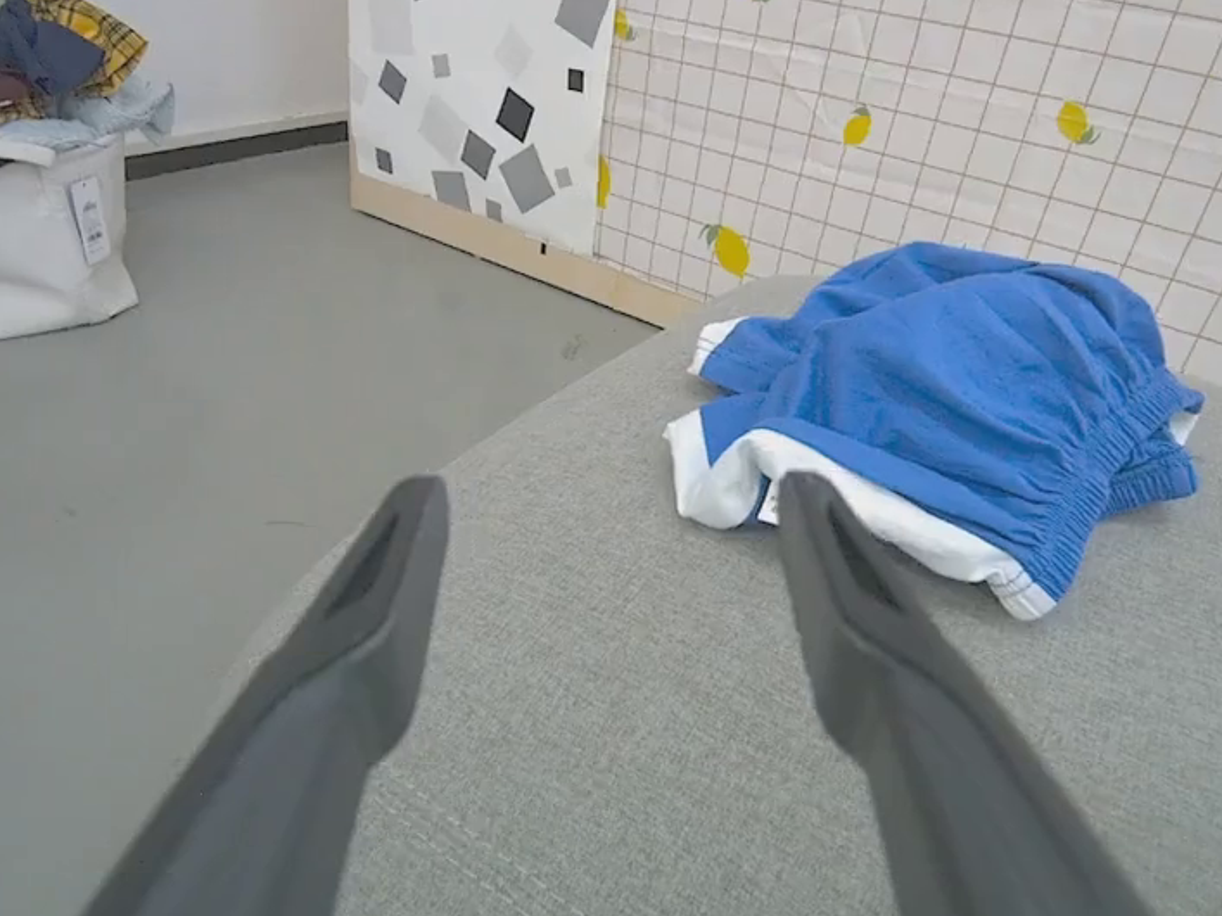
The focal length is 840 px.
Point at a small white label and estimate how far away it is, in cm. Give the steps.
Pixel: (85, 189)
Edge pixels: (82, 178), (96, 262)
Apparent size = √((96 - 82)² + (262 - 178)²) = 85 px
True size ≈ 10.9 cm
Depth = focal length × true size / apparent size = 840 × 10.9 / 85 = 107.7 cm
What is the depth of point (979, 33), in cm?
90.7
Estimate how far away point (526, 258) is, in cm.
140.2
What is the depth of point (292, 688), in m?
0.076
